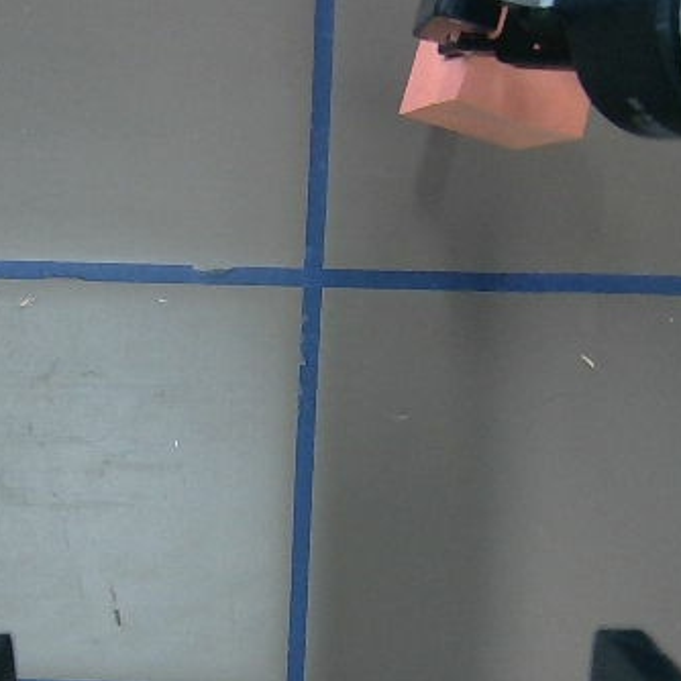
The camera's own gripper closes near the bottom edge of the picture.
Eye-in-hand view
the orange block z-depth (cm)	37.3
sideways and up-down TCP shift to the orange block (cm; use signs: + is right and down)	[9.3, -11.3]
